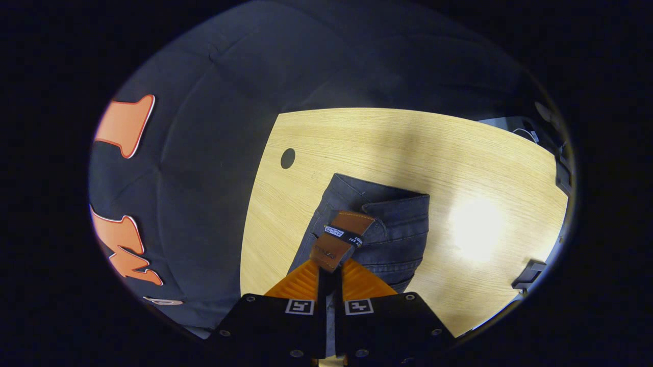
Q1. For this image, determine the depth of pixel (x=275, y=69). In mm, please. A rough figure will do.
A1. 306

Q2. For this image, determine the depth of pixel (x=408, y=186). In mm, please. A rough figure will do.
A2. 218

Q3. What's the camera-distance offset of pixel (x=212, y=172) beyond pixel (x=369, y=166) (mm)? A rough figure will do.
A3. 71

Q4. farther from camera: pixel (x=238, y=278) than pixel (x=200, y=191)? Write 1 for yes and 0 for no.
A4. 1

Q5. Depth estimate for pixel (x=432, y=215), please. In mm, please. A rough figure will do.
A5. 192

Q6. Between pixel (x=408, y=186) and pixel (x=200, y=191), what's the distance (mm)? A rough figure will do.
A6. 444

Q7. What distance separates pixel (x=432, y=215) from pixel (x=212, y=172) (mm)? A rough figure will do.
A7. 460

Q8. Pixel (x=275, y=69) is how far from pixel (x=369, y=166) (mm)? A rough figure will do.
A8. 384

